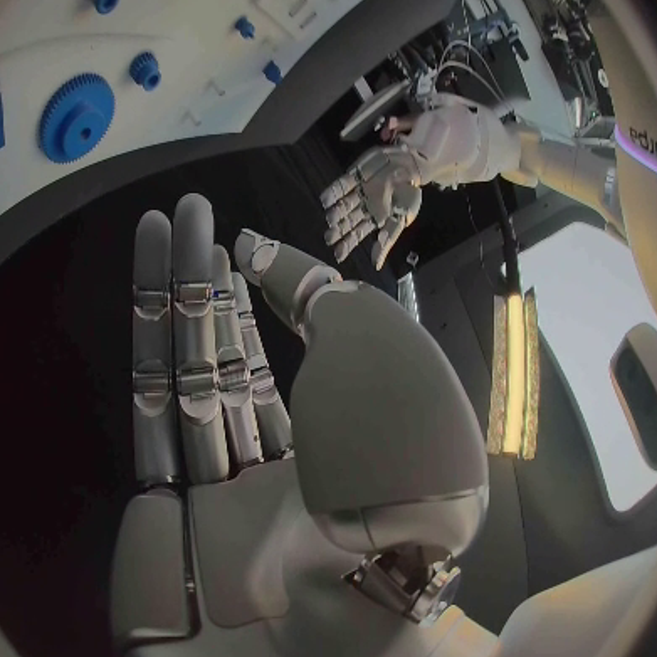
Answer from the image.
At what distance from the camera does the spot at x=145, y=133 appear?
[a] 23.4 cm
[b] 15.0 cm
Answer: b
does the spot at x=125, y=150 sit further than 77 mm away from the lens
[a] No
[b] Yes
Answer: b
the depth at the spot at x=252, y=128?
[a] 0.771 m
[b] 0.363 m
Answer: b
